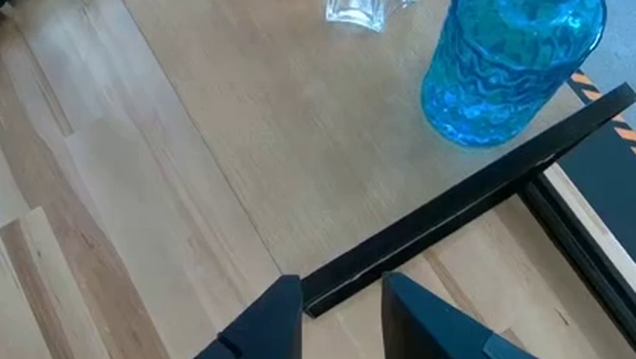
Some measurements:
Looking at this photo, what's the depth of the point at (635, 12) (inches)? approx. 56.4 inches
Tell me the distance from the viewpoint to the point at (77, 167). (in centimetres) approx. 44.6 centimetres
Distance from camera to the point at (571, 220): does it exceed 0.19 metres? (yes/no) yes
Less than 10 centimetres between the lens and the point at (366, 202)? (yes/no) no
